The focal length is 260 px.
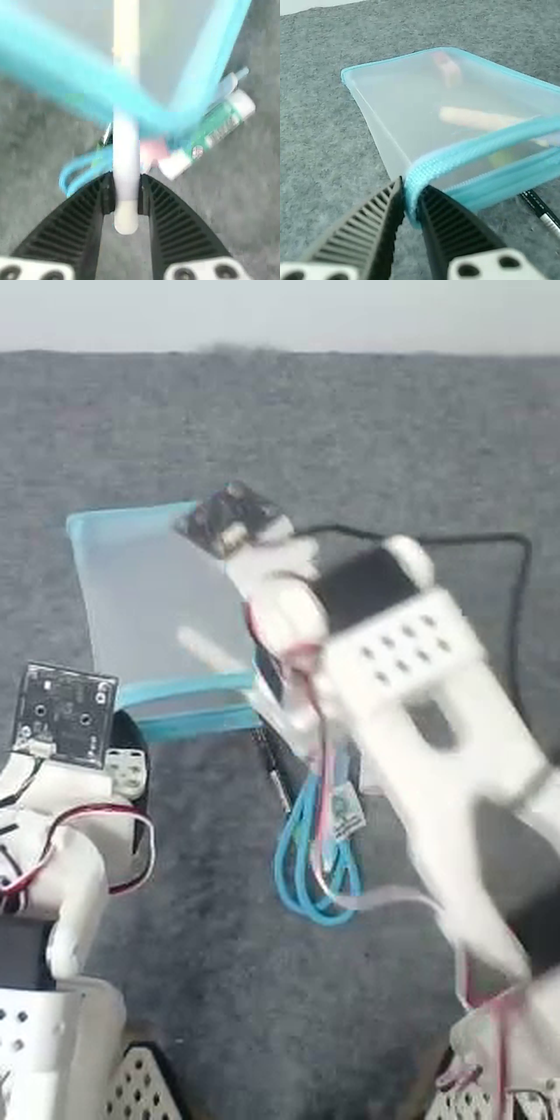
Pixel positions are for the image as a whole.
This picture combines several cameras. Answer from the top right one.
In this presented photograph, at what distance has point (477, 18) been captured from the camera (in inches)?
13.11

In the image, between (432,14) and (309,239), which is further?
(432,14)

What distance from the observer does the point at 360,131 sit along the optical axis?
25.2 centimetres

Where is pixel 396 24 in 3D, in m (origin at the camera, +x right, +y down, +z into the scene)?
(-0.030, -0.149, 0.341)

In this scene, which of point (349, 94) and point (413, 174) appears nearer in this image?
point (413, 174)

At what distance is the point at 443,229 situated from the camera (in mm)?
94

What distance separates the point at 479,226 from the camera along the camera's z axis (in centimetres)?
9.3

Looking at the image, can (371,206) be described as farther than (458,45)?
No

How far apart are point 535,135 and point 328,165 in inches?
6.87

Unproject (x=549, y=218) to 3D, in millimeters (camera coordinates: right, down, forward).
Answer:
(92, 56, 184)

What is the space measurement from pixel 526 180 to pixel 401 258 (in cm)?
10.4

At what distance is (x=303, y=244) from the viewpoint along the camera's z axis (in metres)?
0.199

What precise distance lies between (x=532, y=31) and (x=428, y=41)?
0.406 ft

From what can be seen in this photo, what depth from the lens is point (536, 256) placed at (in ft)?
0.583

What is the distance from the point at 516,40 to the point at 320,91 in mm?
227

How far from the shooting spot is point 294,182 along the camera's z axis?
228 millimetres

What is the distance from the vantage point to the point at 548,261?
0.176 metres

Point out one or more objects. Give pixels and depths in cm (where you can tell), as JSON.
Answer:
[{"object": "black pen", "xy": [549, 224], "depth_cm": 18.5}, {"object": "cream stick", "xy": [479, 120]}, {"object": "pink eraser", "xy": [447, 66]}]
